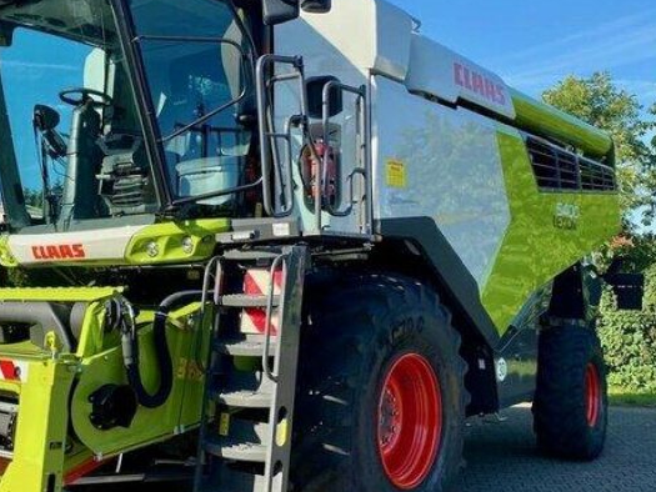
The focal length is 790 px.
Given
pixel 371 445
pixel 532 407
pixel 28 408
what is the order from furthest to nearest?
pixel 532 407
pixel 371 445
pixel 28 408

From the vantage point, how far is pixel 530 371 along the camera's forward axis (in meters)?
6.47

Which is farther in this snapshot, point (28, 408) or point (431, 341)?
point (431, 341)

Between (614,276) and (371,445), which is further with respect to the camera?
(614,276)

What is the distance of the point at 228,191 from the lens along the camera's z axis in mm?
4084

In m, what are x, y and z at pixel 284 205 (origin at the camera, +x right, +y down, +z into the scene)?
(-0.22, -0.21, 4.02)

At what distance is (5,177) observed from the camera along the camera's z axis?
15.6ft

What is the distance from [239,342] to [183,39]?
5.22 feet

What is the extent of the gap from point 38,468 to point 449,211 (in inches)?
119

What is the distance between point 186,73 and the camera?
4171 millimetres

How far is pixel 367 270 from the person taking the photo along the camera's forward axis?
491 cm

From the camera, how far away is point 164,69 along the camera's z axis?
4.08 metres

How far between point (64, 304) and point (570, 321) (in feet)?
16.5

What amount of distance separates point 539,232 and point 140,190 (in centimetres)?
361

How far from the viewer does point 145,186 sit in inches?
161

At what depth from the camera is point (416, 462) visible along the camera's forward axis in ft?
14.5

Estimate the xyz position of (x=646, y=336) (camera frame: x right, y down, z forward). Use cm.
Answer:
(519, 148, 1330)

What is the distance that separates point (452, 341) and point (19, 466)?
2486 mm

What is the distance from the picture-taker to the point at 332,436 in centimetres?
370

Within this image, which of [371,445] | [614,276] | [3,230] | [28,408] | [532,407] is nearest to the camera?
[28,408]

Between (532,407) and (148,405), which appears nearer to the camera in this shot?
(148,405)

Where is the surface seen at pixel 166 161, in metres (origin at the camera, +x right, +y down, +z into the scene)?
(-0.83, -0.43, 4.03)

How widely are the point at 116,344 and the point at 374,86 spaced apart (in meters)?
2.14
